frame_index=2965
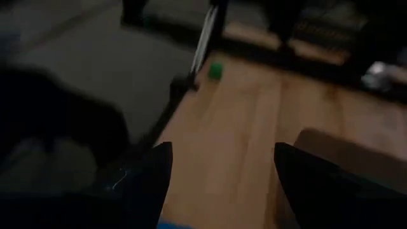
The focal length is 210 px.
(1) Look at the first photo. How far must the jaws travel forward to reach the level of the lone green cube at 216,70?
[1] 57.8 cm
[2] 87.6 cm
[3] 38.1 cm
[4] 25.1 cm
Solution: 3
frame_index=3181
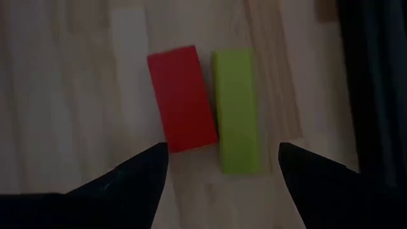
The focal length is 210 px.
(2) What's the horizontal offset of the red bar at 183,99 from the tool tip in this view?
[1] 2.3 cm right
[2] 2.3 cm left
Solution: 2
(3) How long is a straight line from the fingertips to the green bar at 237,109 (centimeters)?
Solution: 2.9 cm
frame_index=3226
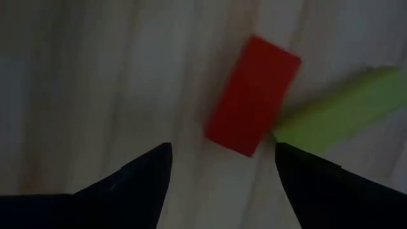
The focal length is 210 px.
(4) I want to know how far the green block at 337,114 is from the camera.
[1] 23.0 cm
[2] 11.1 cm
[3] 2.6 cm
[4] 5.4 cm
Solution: 2
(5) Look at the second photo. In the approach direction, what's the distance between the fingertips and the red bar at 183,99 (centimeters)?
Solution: 1.8 cm
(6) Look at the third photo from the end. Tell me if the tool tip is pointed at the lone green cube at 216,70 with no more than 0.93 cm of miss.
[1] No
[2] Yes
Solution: 1
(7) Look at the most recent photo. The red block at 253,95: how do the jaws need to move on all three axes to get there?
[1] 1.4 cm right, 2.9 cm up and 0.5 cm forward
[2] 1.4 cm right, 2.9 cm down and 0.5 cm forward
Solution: 1
